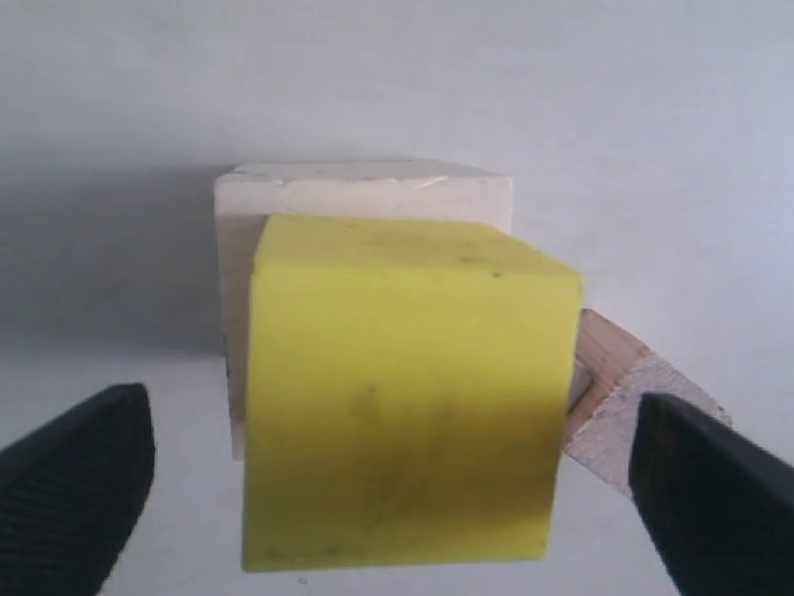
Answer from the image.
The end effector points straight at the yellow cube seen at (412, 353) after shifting 0.1 inches to the right and 0.9 inches up.
